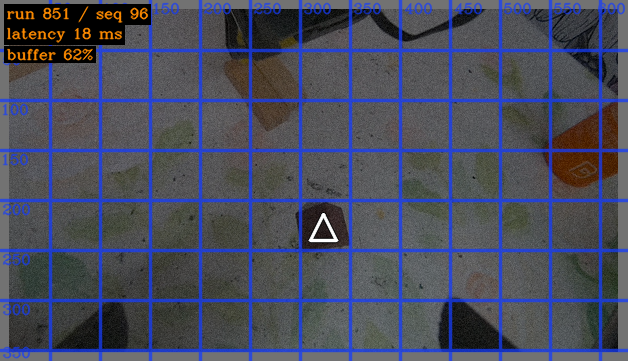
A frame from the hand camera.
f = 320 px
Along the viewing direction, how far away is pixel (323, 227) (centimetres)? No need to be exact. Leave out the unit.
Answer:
25
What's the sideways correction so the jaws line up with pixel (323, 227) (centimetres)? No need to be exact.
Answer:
right by 3
